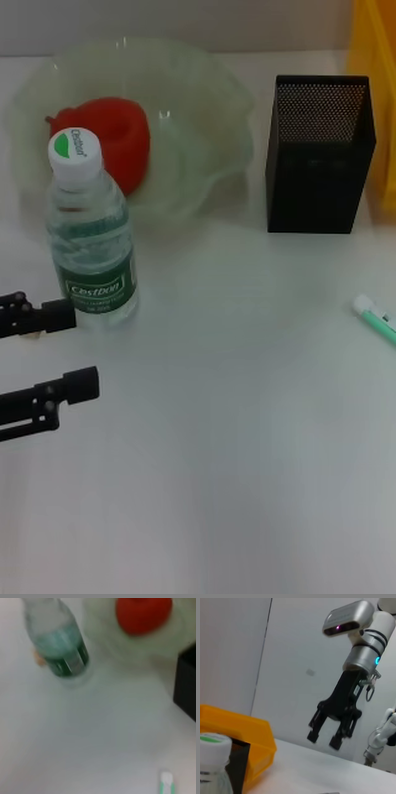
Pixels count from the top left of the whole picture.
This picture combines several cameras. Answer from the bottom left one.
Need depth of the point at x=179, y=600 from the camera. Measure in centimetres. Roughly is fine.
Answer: 42 cm
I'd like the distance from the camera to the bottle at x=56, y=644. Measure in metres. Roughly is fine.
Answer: 0.32 m
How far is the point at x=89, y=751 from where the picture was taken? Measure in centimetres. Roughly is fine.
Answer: 34 cm
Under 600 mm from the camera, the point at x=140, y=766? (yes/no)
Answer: Yes
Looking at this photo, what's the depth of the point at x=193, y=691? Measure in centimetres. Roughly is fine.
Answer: 29 cm
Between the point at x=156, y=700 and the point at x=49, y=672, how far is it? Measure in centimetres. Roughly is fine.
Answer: 17 cm
